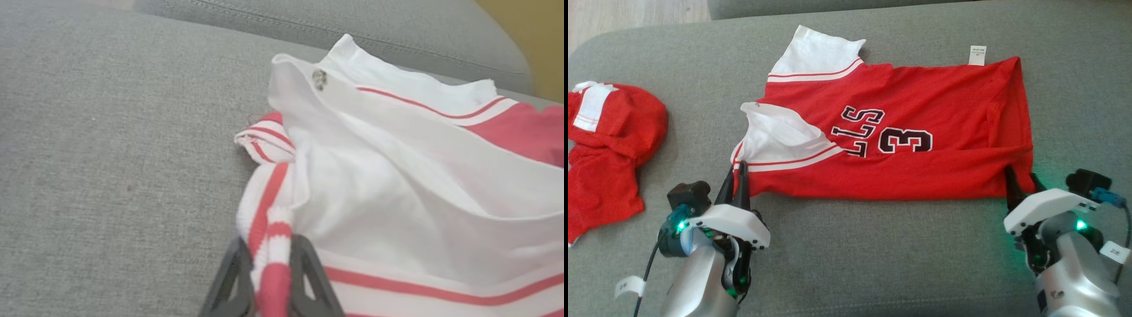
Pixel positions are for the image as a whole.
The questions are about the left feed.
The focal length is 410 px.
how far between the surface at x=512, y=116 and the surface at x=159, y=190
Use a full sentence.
The distance separating the surface at x=512, y=116 and the surface at x=159, y=190 is roughly 0.23 m.

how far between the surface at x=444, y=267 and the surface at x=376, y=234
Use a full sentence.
The distance separating the surface at x=444, y=267 and the surface at x=376, y=234 is roughly 0.03 m.

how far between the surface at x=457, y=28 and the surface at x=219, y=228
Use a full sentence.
The distance separating the surface at x=457, y=28 and the surface at x=219, y=228 is roughly 0.53 m.

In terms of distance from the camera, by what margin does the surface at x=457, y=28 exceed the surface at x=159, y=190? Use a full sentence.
Measured from the camera, the surface at x=457, y=28 sits behind the surface at x=159, y=190 by 0.41 m.

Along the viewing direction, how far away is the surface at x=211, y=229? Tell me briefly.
The depth of the surface at x=211, y=229 is 0.16 m.

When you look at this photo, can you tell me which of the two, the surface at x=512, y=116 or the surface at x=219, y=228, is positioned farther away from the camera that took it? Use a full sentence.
In this photo, of the surface at x=512, y=116 and the surface at x=219, y=228, the more distant one is the surface at x=512, y=116.

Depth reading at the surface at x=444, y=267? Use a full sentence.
In this image, the depth of the surface at x=444, y=267 is roughly 0.14 m.

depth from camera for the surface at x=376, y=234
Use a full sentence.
The distance from the camera to the surface at x=376, y=234 is 0.13 m.

